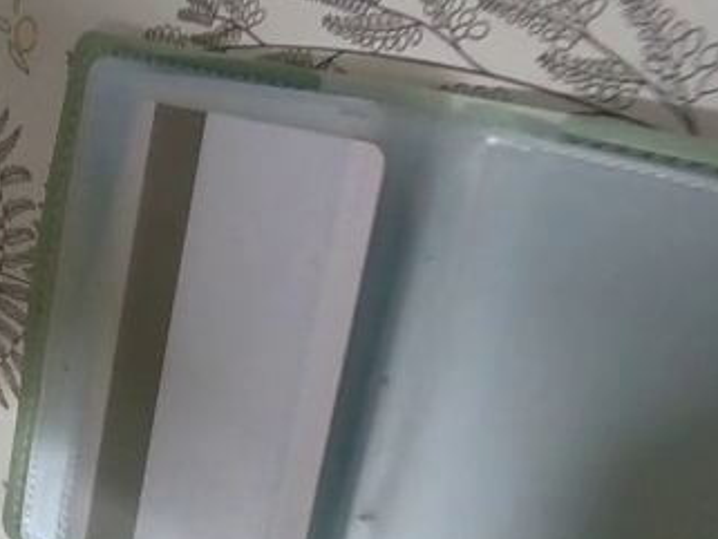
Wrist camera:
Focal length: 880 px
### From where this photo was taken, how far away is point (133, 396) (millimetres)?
148 millimetres

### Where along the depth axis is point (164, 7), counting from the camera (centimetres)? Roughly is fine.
16 centimetres

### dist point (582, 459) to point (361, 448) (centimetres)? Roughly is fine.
3 centimetres

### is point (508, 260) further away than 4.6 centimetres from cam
Yes

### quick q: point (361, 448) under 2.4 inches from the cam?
No

